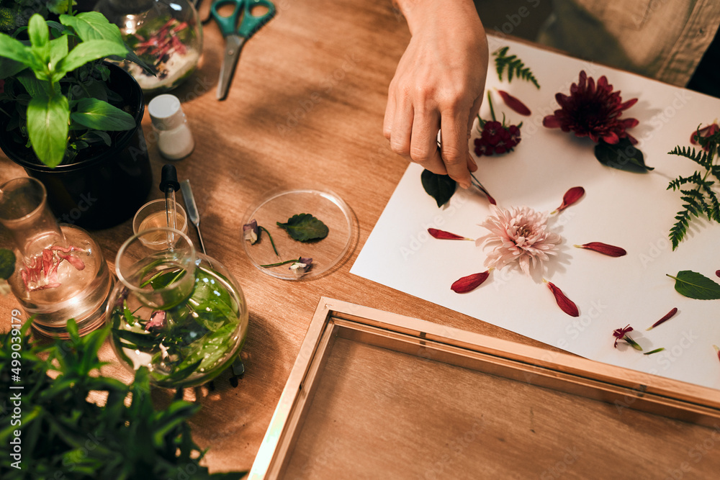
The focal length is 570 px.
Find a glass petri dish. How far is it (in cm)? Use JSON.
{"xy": [294, 247], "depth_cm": 44.6}
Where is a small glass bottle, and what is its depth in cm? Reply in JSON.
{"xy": [171, 127], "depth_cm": 46.8}
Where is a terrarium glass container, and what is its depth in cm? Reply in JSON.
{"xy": [175, 310], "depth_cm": 33.8}
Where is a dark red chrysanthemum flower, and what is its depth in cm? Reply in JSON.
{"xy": [592, 111], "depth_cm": 48.7}
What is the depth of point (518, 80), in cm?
54.2
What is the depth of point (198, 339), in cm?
35.1
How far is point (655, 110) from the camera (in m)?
0.520
